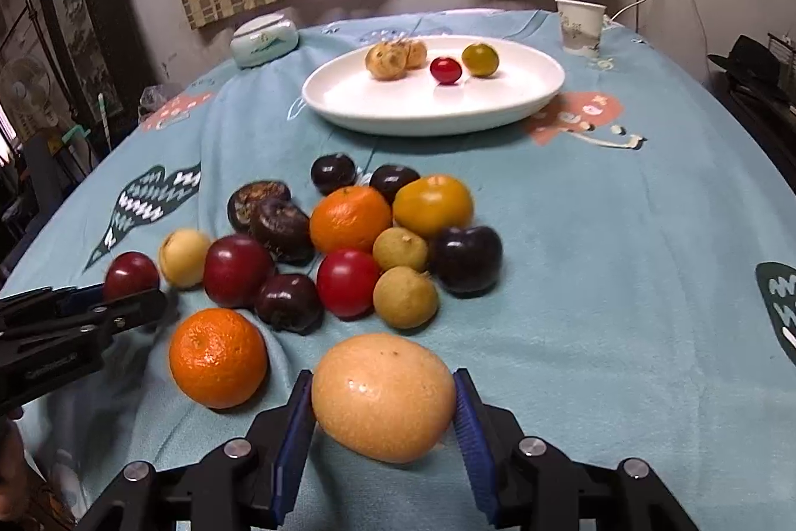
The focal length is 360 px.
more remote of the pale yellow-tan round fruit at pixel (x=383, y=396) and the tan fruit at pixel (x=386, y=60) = tan fruit
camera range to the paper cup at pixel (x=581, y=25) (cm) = 33
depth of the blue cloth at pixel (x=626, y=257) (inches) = 6
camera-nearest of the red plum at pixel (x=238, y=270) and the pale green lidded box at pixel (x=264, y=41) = red plum
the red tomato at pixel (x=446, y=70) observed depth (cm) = 31
